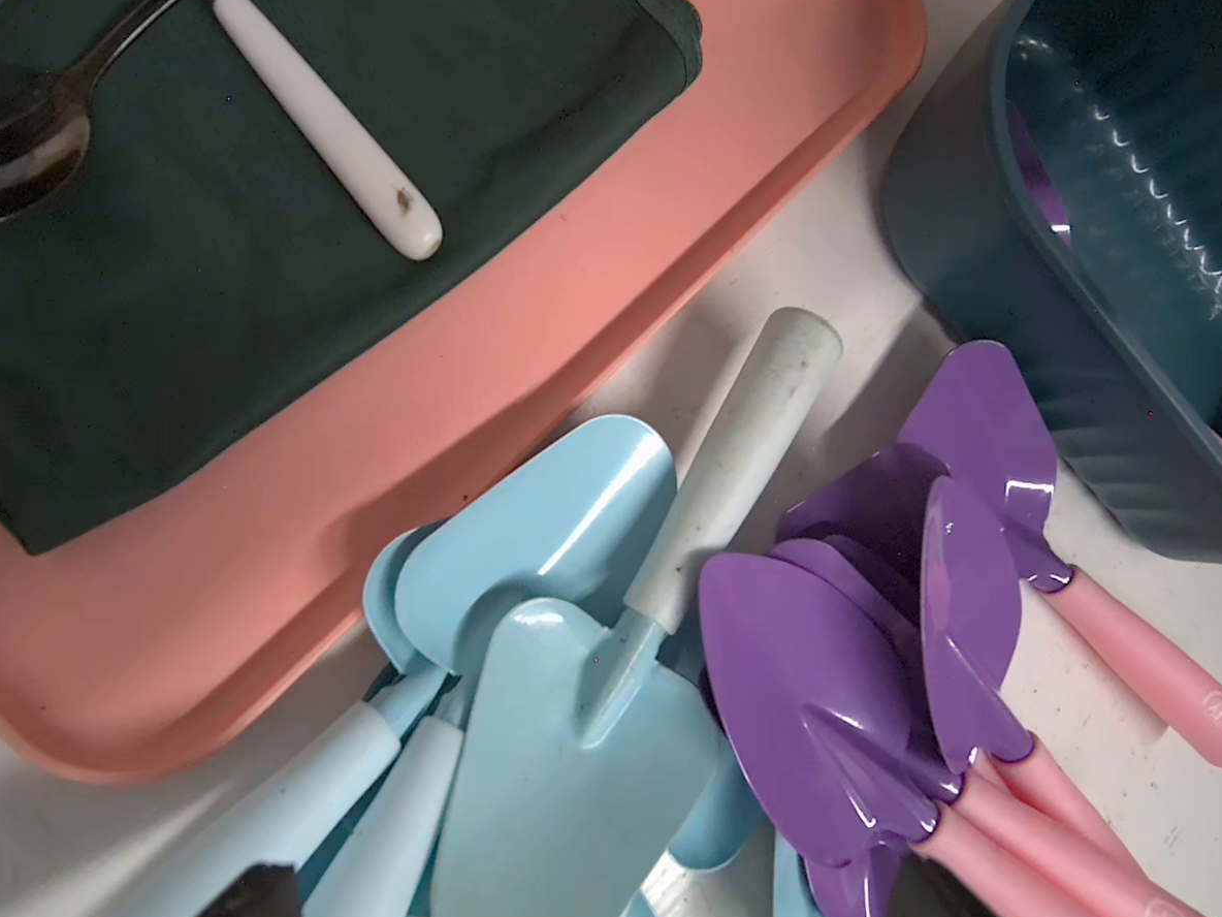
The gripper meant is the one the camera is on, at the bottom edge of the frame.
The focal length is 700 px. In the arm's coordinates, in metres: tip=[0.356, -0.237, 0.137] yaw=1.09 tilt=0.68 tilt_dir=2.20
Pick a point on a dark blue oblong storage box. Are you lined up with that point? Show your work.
Dark blue oblong storage box: at (1148, 61)
Where the gripper would land if lowered vertically: (478, 749)
Offset right in the picture ≈ 0.287 m
Offset up in the picture ≈ 0.249 m
Picture right, in the arm's axes = (cos(yaw), sin(yaw)) = (cos(1.09), sin(1.09)) = (0.462, 0.887)
Picture up, in the arm's axes = (-sin(yaw), cos(yaw)) = (-0.887, 0.462)
Move = offset right × picture right + offset up × picture up = 0.287 × (0.462, 0.887) + 0.249 × (-0.887, 0.462) = (-0.088, 0.370) m
Goal = tip + move = (0.356, -0.237) + (-0.088, 0.370) = (0.268, 0.133) m
Length of the move = √((-0.088)² + 0.370²) = 0.380 m
Lined up (within 0.02 m)? 0.380 ≥ 0.02, so no
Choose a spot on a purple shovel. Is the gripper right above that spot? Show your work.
Purple shovel: at (975, 422)
Where the gripper would land if lowered vertically: (478, 749)
Offset right in the picture ≈ 0.191 m
Offset up in the picture ≈ 0.096 m
Picture right, in the arm's axes = (cos(yaw), sin(yaw)) = (cos(1.09), sin(1.09)) = (0.462, 0.887)
Picture up, in the arm's axes = (-sin(yaw), cos(yaw)) = (-0.887, 0.462)
Move = offset right × picture right + offset up × picture up = 0.191 × (0.462, 0.887) + 0.096 × (-0.887, 0.462) = (0.003, 0.214) m
Goal = tip + move = (0.356, -0.237) + (0.003, 0.214) = (0.359, -0.023) m
Length of the move = √(0.003² + 0.214²) = 0.214 m
Lined up (within 0.02 m)? 0.214 ≥ 0.02, so no
